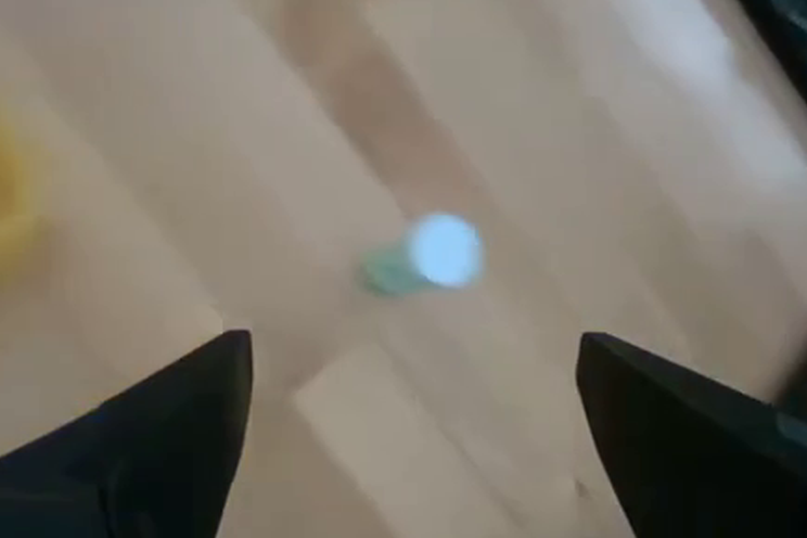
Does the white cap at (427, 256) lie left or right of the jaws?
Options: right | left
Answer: right
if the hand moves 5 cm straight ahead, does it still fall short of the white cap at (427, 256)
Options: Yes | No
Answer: Yes
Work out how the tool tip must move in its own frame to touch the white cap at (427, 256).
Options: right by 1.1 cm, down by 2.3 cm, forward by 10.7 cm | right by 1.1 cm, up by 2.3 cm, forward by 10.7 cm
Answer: right by 1.1 cm, down by 2.3 cm, forward by 10.7 cm
